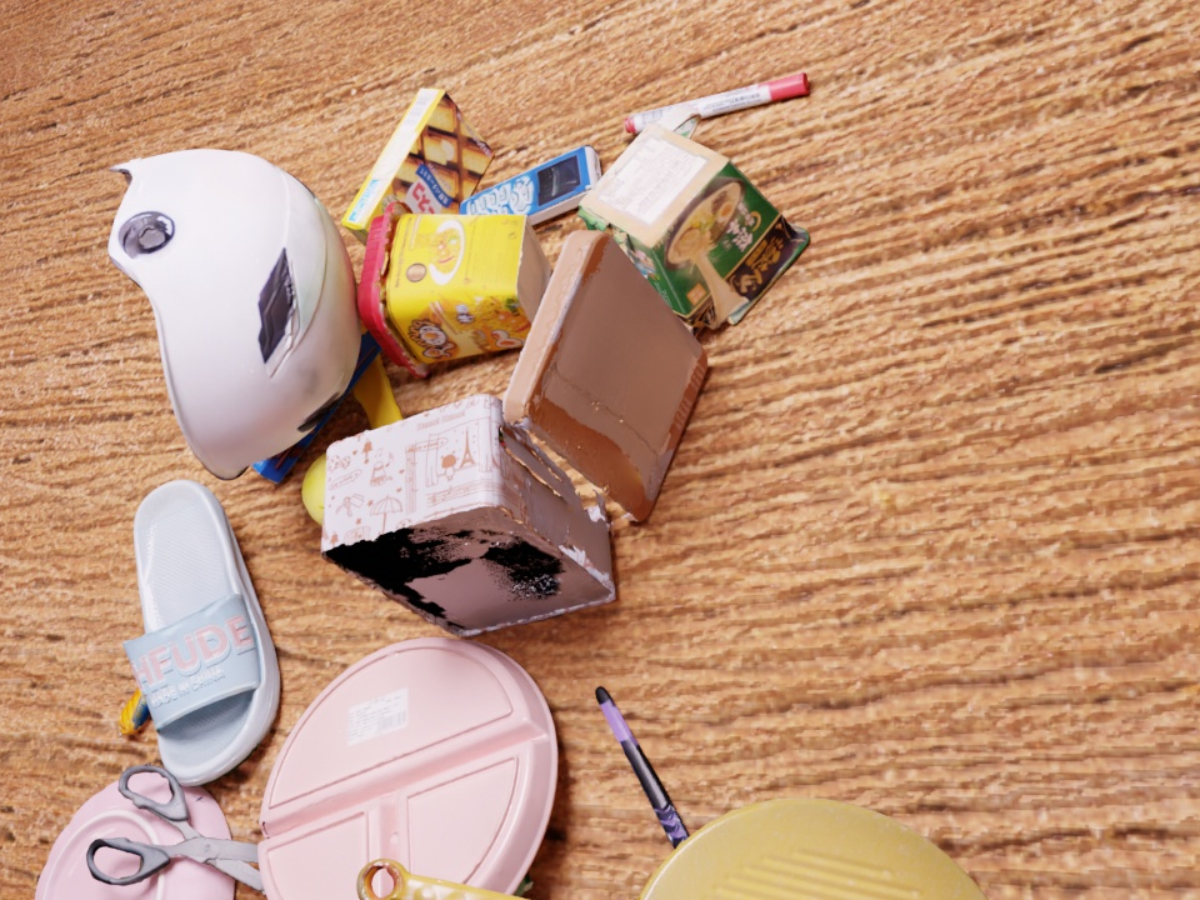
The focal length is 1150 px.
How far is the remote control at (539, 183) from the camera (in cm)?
94.6
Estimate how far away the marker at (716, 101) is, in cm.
89.2
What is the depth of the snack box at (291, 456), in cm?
97.7
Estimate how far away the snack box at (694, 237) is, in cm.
80.1
